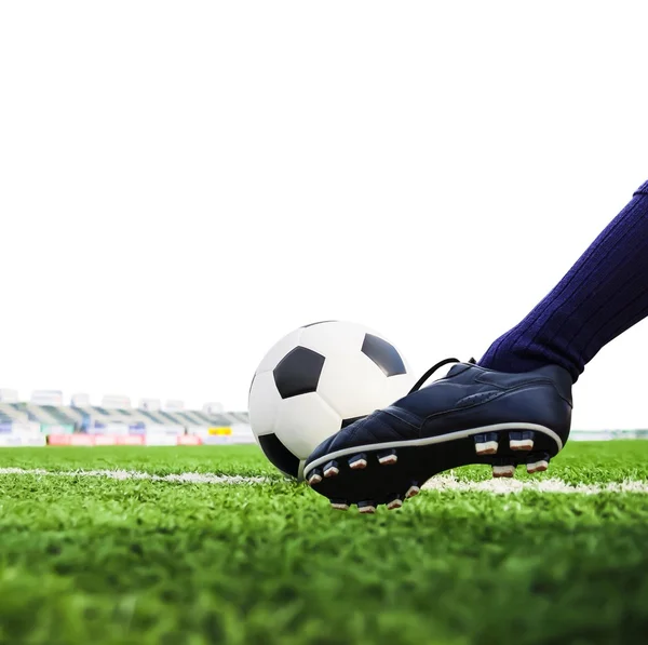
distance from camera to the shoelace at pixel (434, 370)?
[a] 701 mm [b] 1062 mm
[b]
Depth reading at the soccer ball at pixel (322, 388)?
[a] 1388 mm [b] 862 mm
[a]
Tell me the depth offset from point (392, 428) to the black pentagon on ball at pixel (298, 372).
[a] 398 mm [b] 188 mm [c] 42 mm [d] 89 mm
[a]
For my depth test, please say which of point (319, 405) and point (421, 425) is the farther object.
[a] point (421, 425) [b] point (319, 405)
[b]
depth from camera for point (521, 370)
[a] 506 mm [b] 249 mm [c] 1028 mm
[c]
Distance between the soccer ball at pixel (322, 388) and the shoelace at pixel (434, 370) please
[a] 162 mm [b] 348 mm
[b]
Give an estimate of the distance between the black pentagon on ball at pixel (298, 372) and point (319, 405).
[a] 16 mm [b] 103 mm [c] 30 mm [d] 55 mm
[d]
